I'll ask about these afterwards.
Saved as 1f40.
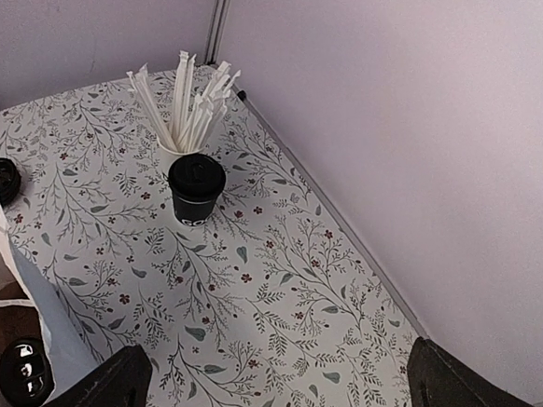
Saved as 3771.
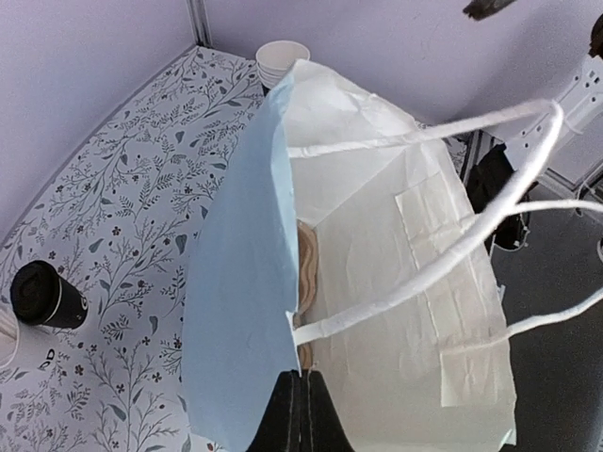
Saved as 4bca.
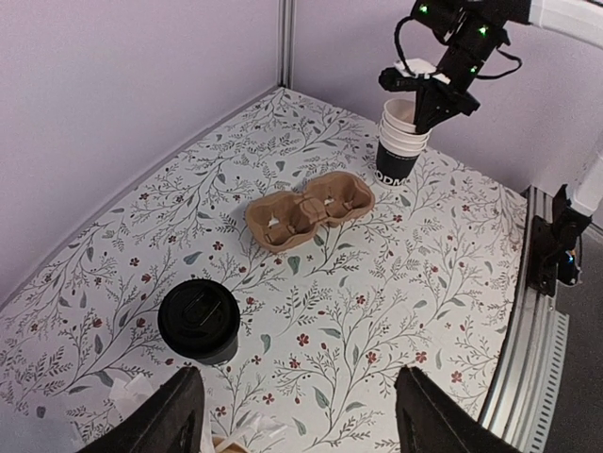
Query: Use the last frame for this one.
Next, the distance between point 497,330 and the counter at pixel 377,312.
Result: 20.6 centimeters
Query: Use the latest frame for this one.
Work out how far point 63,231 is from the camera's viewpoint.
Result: 48.8 centimeters
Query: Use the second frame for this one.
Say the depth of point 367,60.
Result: 61.4 centimeters
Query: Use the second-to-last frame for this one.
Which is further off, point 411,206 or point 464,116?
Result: Point 464,116
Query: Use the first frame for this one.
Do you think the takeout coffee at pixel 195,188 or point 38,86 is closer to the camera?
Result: The takeout coffee at pixel 195,188
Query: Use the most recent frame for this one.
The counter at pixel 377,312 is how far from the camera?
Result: 44.4 centimeters
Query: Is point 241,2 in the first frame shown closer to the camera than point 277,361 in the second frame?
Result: No
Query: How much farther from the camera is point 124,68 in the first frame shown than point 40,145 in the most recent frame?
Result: 39.7 centimeters
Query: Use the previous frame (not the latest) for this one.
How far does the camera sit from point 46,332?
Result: 36.3 centimeters
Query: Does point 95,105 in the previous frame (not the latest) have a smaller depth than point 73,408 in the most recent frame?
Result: No
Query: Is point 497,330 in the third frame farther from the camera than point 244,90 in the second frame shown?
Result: No
